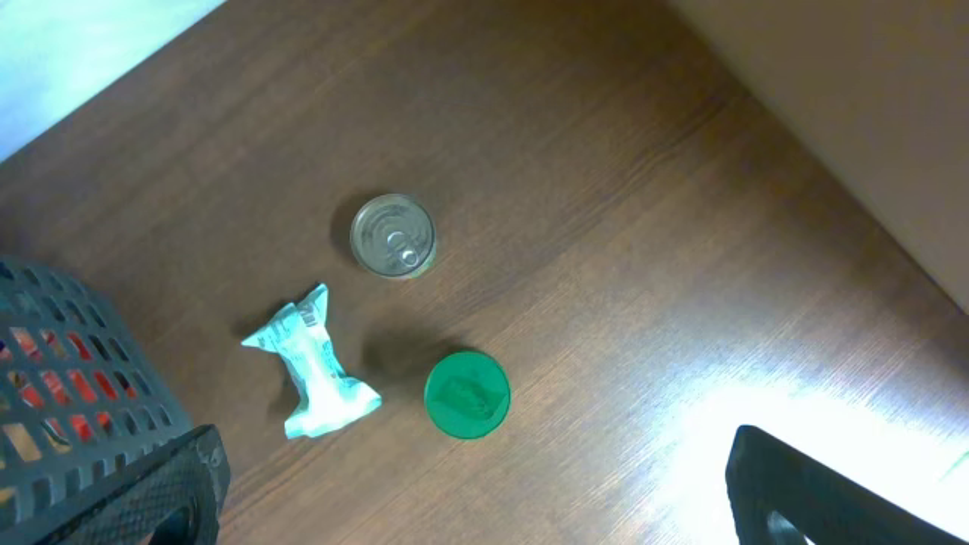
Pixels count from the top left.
Query: Is the green lid less than 0.7 m from where the fingers end?
Result: Yes
